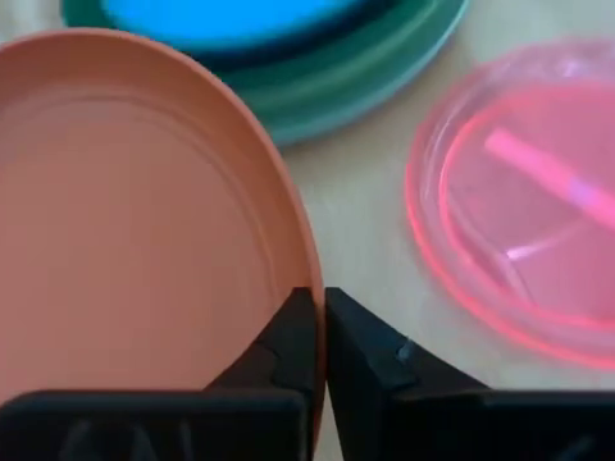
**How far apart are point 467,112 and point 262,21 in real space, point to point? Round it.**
Straight line: 12 cm.

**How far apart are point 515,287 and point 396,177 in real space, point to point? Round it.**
Straight line: 8 cm.

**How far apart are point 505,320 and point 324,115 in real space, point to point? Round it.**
Straight line: 13 cm.

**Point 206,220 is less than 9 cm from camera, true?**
No.

